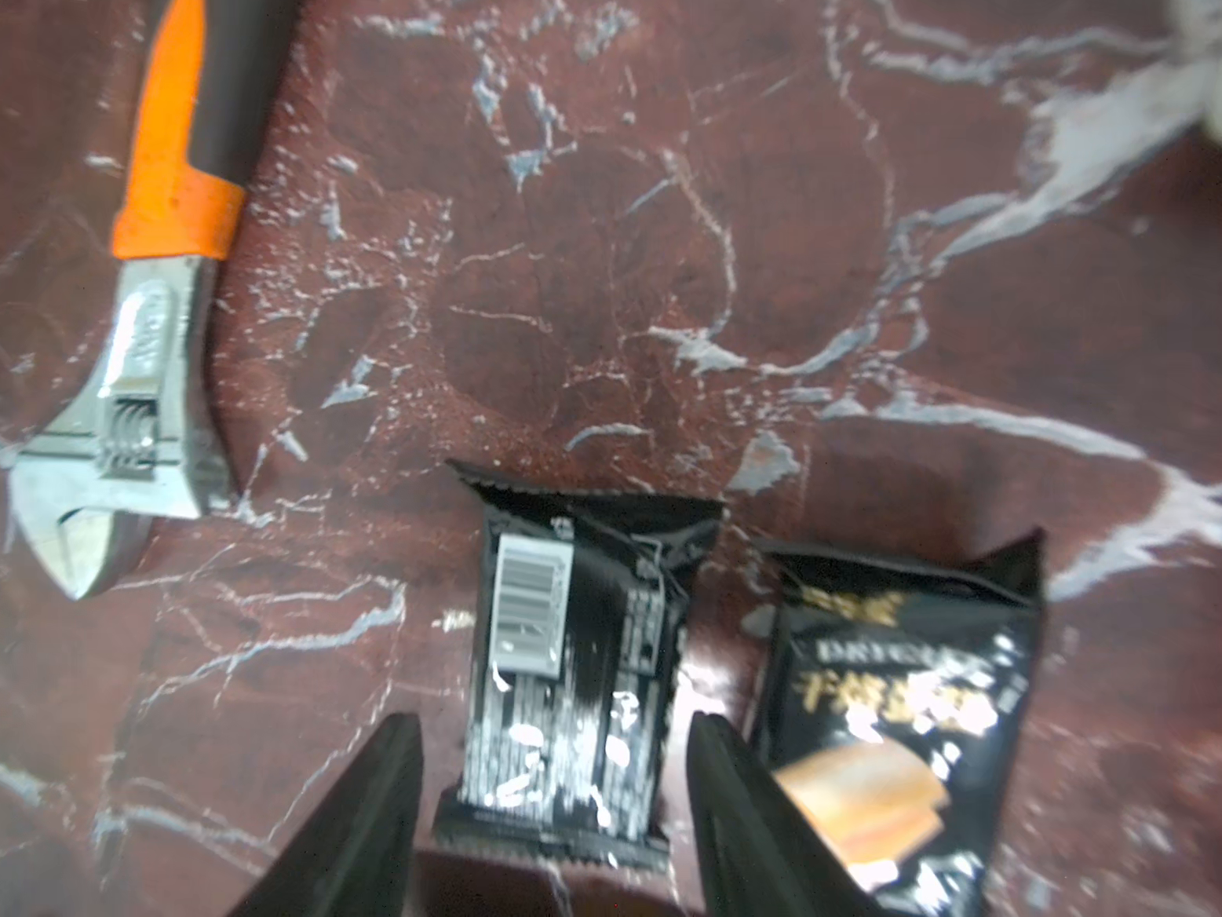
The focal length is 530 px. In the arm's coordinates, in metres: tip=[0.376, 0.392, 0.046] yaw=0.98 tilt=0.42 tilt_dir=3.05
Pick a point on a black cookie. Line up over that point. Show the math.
Black cookie: at (569, 668)
Where the gripper would land: (568, 694)
Offset right in the image ~ 0.000 m
Offset up in the image ~ 0.005 m
Image right, in the arm's axes = (cos(yaw), sin(yaw)) = (cos(0.98), sin(0.98)) = (0.557, 0.830)
Image up, in the arm's axes = (-sin(yaw), cos(yaw)) = (-0.830, 0.557)
Move = offset right * image right + offset up * image up = 0.000 * (0.557, 0.830) + 0.005 * (-0.830, 0.557) = (-0.004, 0.003) m
New position = tip + move = (0.376, 0.392) + (-0.004, 0.003) = (0.372, 0.395) m
Distance to move = sqrt((-0.004)**2 + 0.003**2) = 0.005 m
Lined up already (within 0.02 m)? 0.005 < 0.02, so yes
